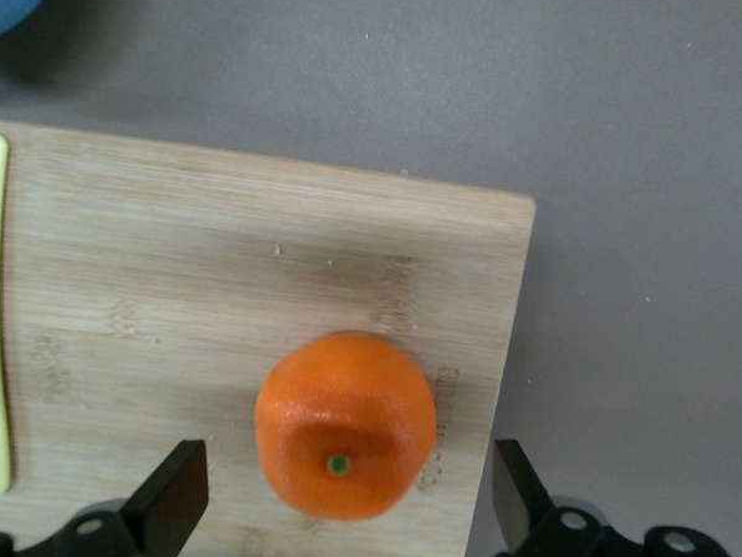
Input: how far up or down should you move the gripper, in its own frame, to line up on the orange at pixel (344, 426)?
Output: Up: 4 mm.
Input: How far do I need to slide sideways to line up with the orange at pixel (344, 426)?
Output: Left: 3 mm.
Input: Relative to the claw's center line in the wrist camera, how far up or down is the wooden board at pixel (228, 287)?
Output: Up: 48 mm.
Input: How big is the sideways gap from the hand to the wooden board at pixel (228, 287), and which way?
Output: Left: 59 mm.
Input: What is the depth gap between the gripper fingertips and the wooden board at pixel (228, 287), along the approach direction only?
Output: 59 mm.
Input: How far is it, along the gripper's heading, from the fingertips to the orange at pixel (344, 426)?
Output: 10 mm.
